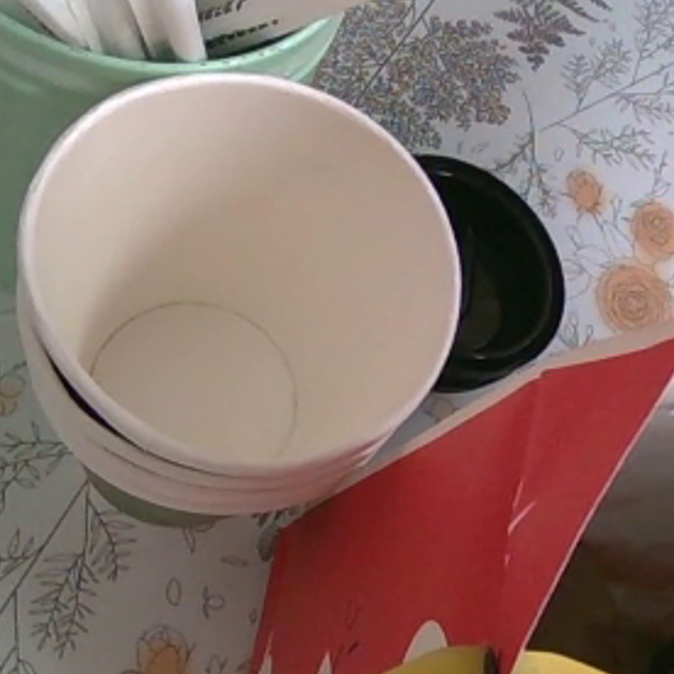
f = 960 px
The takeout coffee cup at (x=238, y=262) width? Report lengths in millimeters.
87 millimeters or so.
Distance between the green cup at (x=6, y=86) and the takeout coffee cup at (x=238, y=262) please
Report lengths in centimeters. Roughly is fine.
8 centimeters
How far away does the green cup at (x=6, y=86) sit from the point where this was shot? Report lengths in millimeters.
Its depth is about 209 millimeters.
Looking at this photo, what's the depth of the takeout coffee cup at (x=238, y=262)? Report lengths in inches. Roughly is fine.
Maybe 11 inches.
